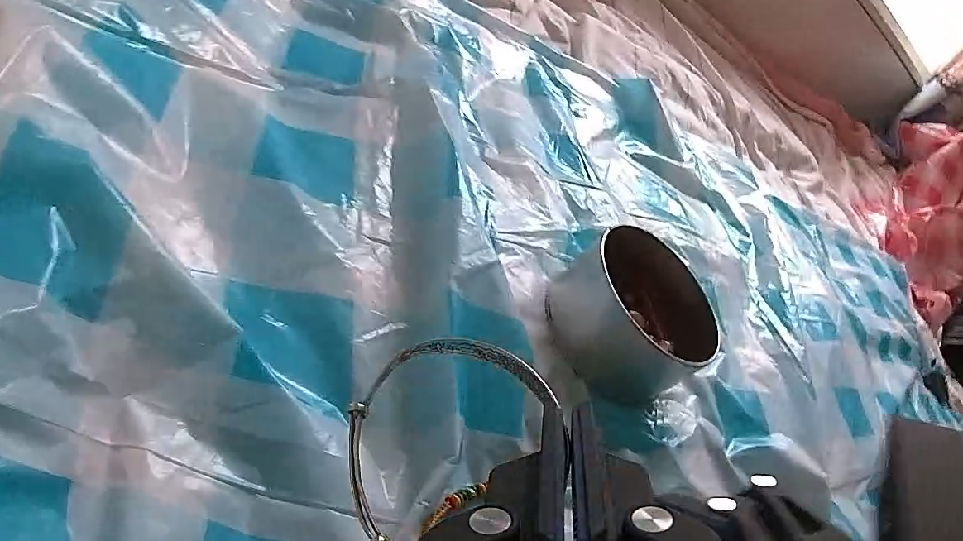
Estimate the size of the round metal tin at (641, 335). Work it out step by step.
Physical span ≈ 8.7 cm
Edge pixels: (582, 254), (676, 383)
Span in the image = √((676 - 582)² + (383 - 254)²) = 160 px
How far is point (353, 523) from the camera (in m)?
0.15
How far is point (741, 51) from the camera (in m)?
1.06
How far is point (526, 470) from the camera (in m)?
0.10
